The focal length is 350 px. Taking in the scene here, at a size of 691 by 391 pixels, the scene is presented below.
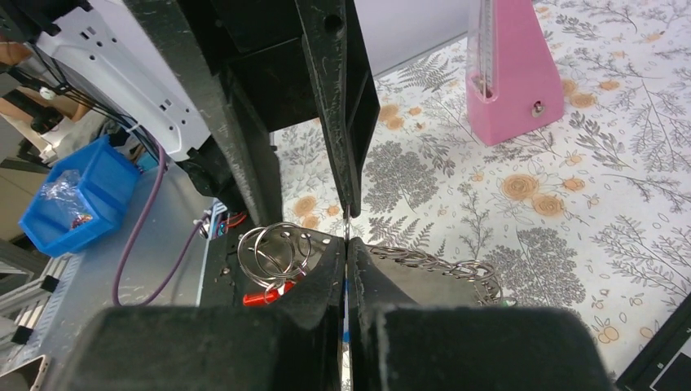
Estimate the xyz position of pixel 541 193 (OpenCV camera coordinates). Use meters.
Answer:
(0.219, -0.007, 0.399)

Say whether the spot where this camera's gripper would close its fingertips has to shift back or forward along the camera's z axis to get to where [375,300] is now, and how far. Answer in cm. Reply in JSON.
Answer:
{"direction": "back", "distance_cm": 7.0}

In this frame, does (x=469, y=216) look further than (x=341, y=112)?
Yes

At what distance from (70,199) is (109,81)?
46.6 cm

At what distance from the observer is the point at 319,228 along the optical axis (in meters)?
0.508

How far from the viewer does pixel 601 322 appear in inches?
11.84

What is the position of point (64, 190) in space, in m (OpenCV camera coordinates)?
(-0.593, -0.019, 0.727)

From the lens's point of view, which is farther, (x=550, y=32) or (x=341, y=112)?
(x=550, y=32)

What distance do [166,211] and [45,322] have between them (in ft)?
0.937

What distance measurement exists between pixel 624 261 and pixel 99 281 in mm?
801

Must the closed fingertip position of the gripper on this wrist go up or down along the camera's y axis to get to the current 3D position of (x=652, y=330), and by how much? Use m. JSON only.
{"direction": "down", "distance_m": 0.088}

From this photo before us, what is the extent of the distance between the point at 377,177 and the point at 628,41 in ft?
1.318

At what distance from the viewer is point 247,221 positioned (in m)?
0.569

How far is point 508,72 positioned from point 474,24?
7.5 cm

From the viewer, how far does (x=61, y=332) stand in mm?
601

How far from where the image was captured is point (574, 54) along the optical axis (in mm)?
518

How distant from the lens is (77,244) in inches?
28.54

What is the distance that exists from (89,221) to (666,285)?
2.893 feet

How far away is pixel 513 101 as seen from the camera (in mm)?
432

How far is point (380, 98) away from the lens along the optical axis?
25.65 inches

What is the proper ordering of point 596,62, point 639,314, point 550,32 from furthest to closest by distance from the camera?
1. point 550,32
2. point 596,62
3. point 639,314

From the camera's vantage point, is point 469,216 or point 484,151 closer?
point 469,216

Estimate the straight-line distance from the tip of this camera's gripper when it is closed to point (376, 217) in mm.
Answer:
330

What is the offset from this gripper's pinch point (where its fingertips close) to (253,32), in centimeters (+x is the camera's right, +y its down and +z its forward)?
(-4.3, -9.6, 1.2)

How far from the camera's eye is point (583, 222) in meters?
0.360

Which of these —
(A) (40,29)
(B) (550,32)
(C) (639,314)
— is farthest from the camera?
(B) (550,32)

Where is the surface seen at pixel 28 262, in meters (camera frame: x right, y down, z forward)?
(-0.722, 0.142, 0.784)
